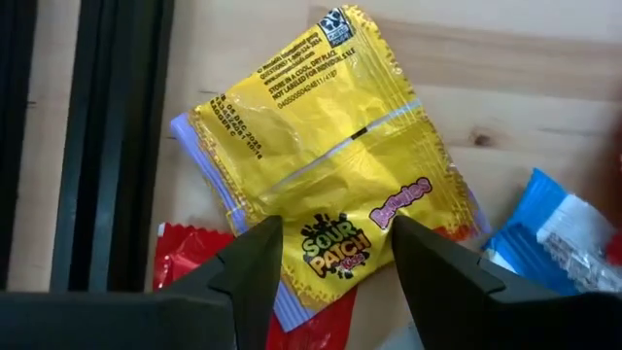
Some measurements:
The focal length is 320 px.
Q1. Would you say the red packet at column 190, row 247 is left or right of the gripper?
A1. left

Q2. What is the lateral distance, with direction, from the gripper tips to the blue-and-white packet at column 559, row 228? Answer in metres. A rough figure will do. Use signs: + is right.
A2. 0.07

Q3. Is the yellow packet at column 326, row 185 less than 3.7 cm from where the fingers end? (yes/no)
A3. Yes.

